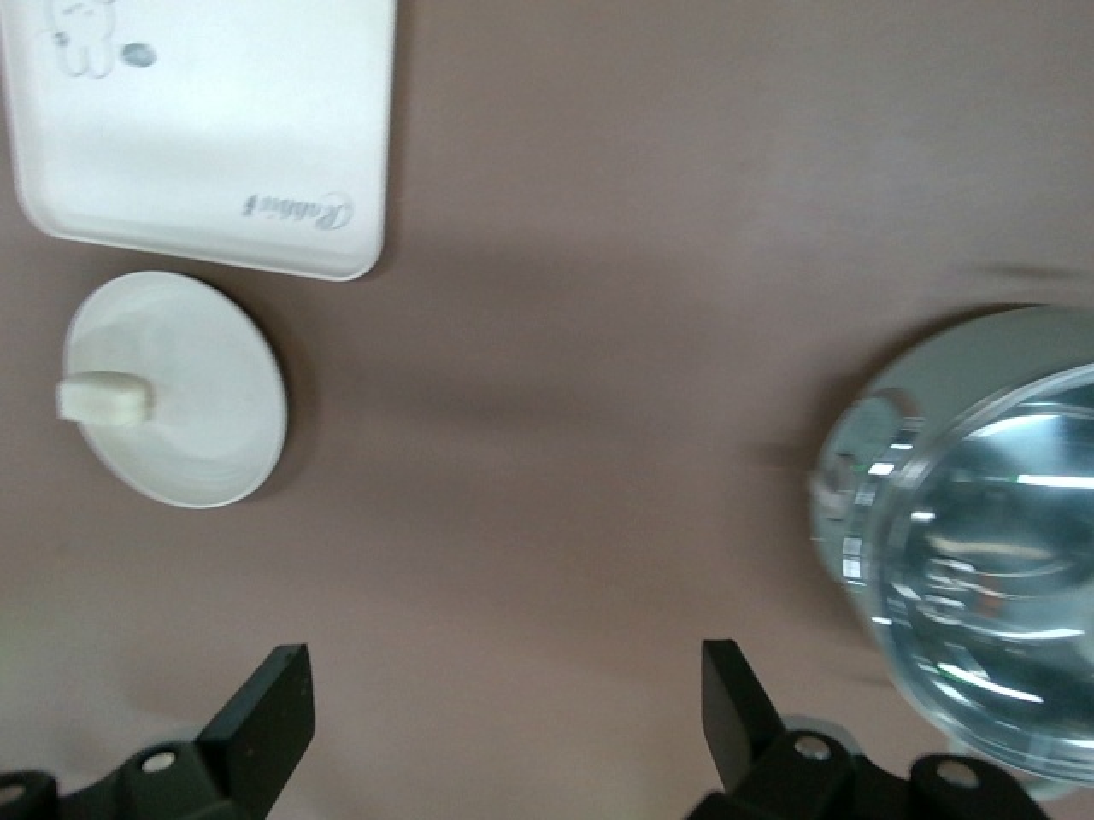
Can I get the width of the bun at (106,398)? 4.6 centimeters
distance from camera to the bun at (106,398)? 52.7 centimeters
